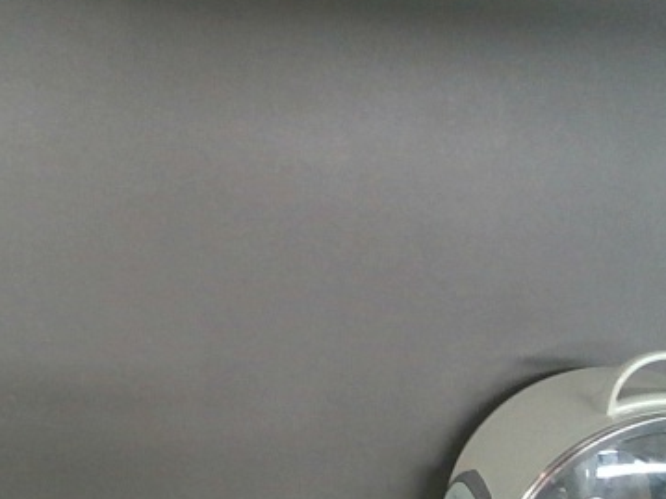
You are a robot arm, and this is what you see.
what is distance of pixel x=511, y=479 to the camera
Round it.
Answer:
around 49 centimeters
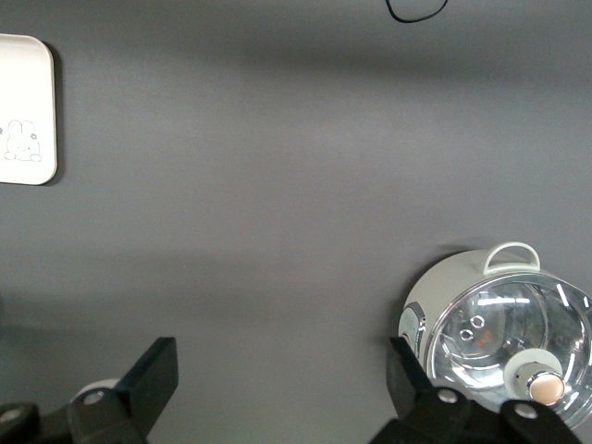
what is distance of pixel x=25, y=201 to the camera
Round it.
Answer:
around 58 centimeters
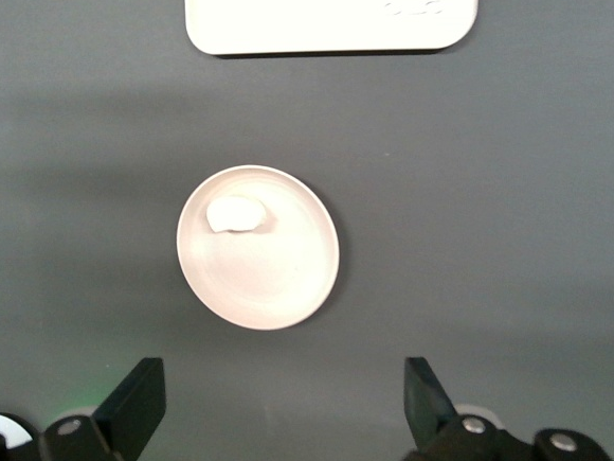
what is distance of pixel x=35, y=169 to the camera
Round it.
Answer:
around 53 centimeters
